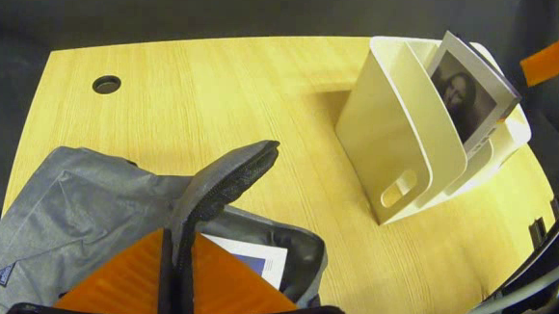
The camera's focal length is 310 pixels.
How far back from the lens is the schoolbag located at (x=76, y=216)?
A. 677 millimetres
B. 1484 millimetres
C. 3254 millimetres
D. 309 millimetres
D
Do you think the point at (x=246, y=300) or the point at (x=209, y=139) is closer to the camera?
A. the point at (x=246, y=300)
B. the point at (x=209, y=139)
A
Tell me the distance from the viewpoint to the point at (x=218, y=27).
A. 405 millimetres
B. 977 millimetres
C. 1518 millimetres
D. 629 millimetres
D
How much more remote from the camera is the point at (x=285, y=151) than the point at (x=158, y=299)?
A. 909 millimetres
B. 432 millimetres
C. 206 millimetres
B
Between the point at (x=285, y=151) and the schoolbag located at (x=76, y=216), how far is it?
A. 338 millimetres
B. 169 millimetres
A
What's the camera's distance to the point at (x=360, y=64)?
A. 740 millimetres
B. 176 millimetres
C. 360 millimetres
A
Looking at this photo, what's the depth of the point at (x=238, y=101)?
A. 2257 millimetres
B. 1127 millimetres
C. 563 millimetres
C
Please determine how far apart the point at (x=218, y=27) and the point at (x=246, y=300) are.
A. 670 millimetres
B. 1401 millimetres
A
